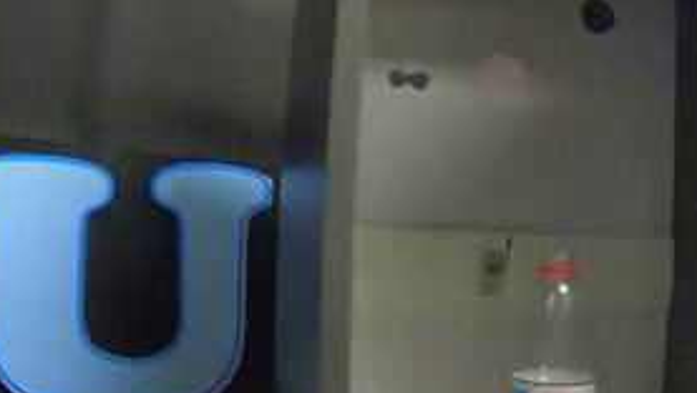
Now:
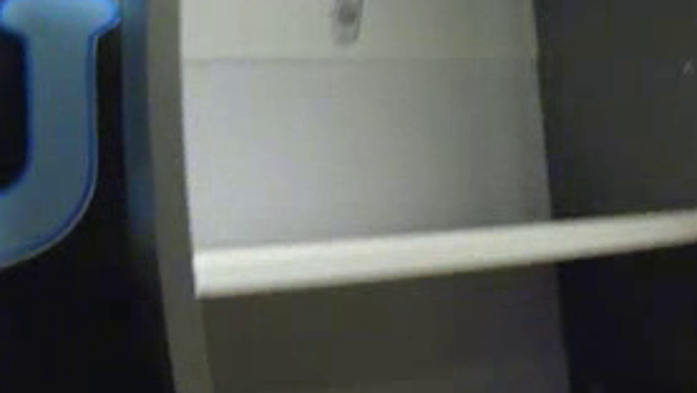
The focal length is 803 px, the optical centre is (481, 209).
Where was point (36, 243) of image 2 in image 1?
out of view
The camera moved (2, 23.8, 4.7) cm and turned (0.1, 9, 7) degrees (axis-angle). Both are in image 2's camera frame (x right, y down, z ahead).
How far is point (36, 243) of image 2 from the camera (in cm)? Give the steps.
Match in image 1: out of view, so can't triangulate
Estimated depth: about 65.9 cm
